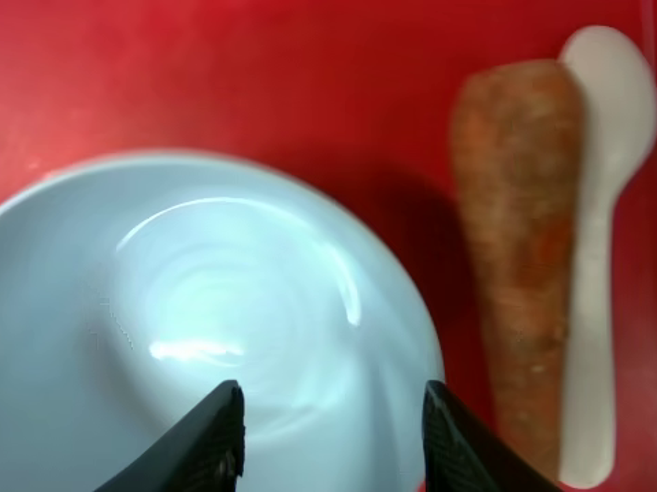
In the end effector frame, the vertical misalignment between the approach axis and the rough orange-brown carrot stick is 54 mm up.
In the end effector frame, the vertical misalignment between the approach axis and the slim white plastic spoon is 64 mm up.
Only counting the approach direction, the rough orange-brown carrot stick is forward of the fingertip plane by 42 mm.
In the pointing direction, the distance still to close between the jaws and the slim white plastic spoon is 77 mm.
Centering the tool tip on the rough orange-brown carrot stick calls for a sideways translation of 46 mm right.
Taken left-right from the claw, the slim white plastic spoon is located 84 mm right.
